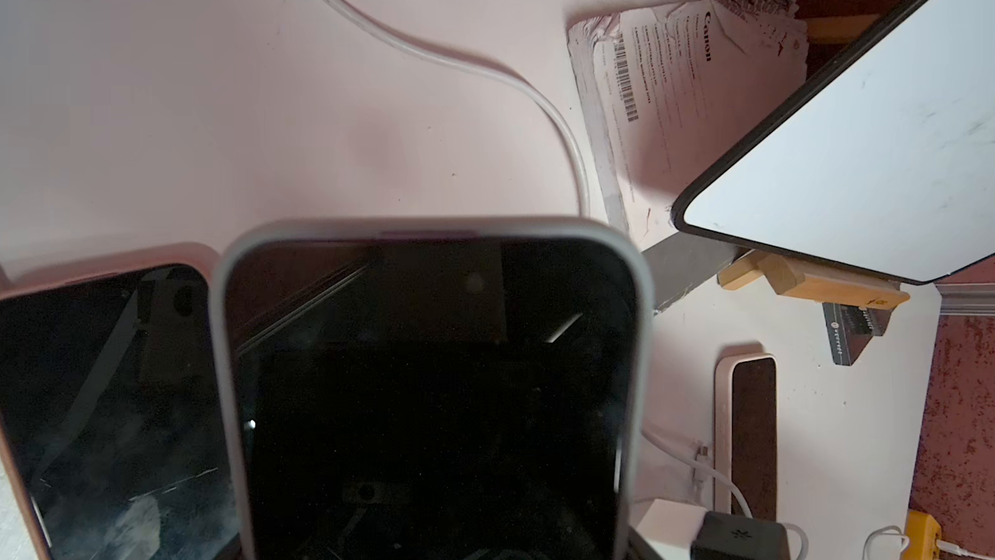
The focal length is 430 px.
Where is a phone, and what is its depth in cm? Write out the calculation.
Pixel: (743, 373)
Endpoints: (744, 354), (746, 499)
Size in the image = √((746 - 744)² + (499 - 354)²) = 145 px
Real size ≈ 11.1 cm
Depth = focal length × real size / size in the image = 430 × 11.1 / 145 = 32.9 cm
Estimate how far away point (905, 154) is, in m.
0.228
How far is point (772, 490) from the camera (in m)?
0.371
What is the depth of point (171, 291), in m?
0.162
